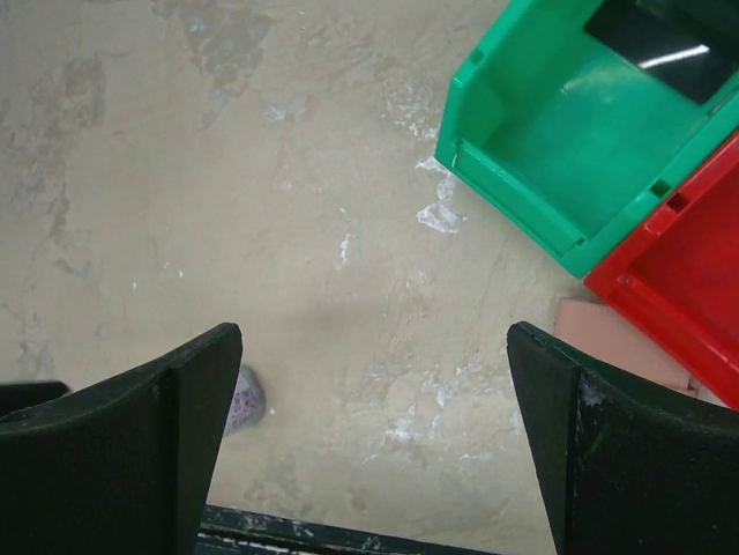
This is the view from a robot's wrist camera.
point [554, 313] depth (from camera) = 29.8 cm.
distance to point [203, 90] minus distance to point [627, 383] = 32.9 cm.
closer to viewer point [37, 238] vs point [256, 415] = Point [256, 415].
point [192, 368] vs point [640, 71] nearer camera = Point [192, 368].
